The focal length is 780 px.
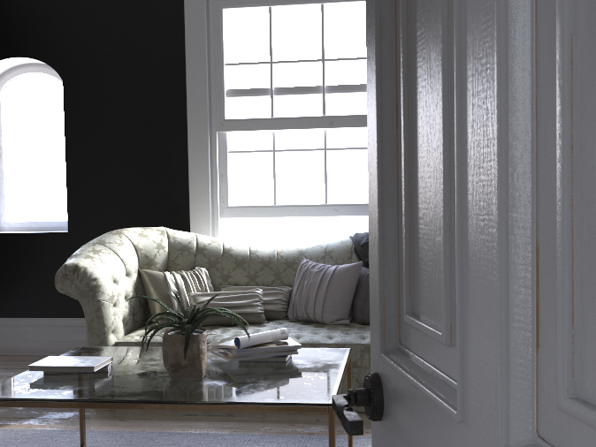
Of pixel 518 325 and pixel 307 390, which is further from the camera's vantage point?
pixel 307 390

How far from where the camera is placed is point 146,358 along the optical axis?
3.78 m

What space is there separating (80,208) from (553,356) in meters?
6.46

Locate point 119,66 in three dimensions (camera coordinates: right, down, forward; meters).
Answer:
(-1.52, -1.34, 6.71)

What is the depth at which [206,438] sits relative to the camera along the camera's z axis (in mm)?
4313

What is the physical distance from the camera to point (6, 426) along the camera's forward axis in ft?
15.2

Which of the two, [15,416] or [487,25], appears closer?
[487,25]

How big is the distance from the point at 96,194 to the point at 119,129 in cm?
60

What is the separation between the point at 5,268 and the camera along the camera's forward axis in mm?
6902

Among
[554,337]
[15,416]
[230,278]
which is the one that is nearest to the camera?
[554,337]

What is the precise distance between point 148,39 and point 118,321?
2.65 metres

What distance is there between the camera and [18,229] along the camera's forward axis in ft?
23.6

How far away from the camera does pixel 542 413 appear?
73 centimetres

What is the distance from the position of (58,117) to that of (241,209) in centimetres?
200

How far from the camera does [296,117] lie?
6430 millimetres

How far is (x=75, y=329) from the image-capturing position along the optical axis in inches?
268

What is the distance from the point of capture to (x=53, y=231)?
715 cm

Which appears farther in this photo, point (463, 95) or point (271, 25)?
point (271, 25)

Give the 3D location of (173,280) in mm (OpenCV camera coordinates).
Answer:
(-898, 412, 5641)

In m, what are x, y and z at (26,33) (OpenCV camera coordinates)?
(-2.35, -1.65, 6.81)

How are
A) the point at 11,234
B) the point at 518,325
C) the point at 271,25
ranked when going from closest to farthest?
the point at 518,325
the point at 271,25
the point at 11,234

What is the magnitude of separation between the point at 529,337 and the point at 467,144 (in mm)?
224

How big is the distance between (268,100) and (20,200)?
101 inches
